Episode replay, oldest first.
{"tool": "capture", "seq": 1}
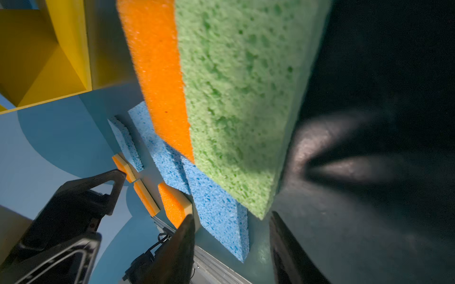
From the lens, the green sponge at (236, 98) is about 0.08 meters away.
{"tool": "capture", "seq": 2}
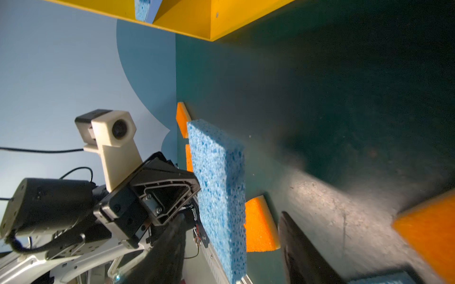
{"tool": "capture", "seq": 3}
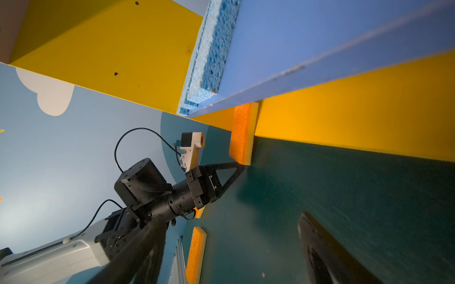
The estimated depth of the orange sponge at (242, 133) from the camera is 0.32 meters.
